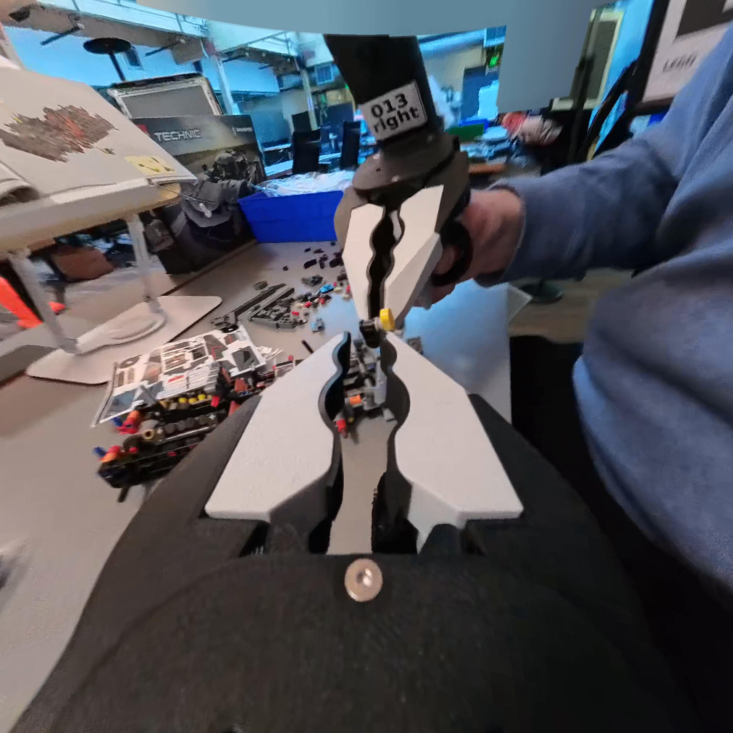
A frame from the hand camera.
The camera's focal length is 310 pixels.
distance camera the sticker sheet seen at (178, 364)
0.369m
Is the black connector seen at (368, 331) less than 0.06m out from the lens?
no
Distance to pixel (252, 410) exceeds distance to pixel (456, 581) by how much?
0.040m
